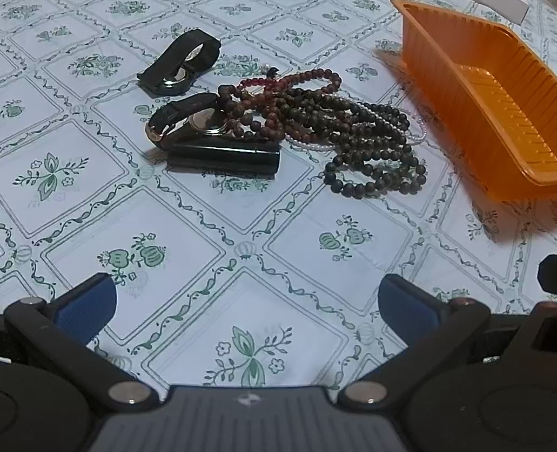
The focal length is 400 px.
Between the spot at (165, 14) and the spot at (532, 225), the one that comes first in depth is the spot at (532, 225).
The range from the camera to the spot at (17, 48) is 30.0 cm.
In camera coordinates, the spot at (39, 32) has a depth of 32.0 cm.
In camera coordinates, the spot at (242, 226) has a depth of 24.3 cm.
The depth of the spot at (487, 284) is 25.7 cm.
